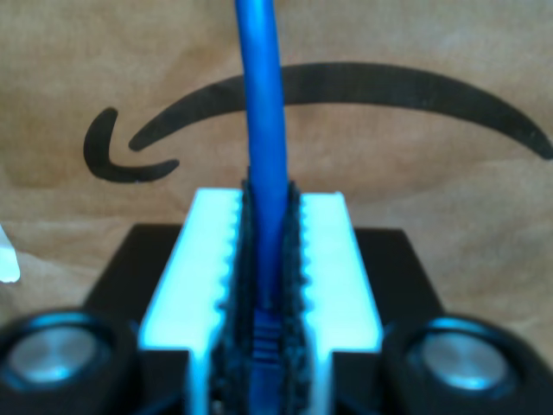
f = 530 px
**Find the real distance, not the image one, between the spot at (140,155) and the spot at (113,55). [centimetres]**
around 6.4 centimetres

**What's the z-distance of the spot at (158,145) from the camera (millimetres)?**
around 331 millimetres

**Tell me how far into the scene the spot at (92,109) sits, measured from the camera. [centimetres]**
around 32.0 centimetres

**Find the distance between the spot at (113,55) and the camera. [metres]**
around 0.301 metres

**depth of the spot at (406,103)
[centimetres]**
around 30.1 centimetres

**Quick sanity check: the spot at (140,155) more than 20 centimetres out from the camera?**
yep

